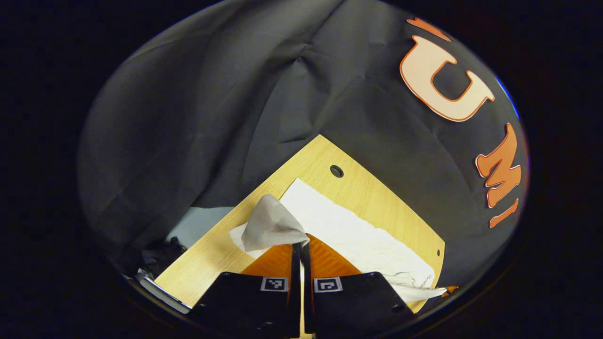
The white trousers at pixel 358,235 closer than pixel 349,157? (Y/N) Y.
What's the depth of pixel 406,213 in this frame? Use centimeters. 52.0
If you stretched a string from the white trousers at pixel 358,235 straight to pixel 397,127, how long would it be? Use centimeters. 39.5
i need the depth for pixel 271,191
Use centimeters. 34.1
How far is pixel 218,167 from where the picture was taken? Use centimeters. 61.8
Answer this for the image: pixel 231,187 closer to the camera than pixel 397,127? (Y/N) N.
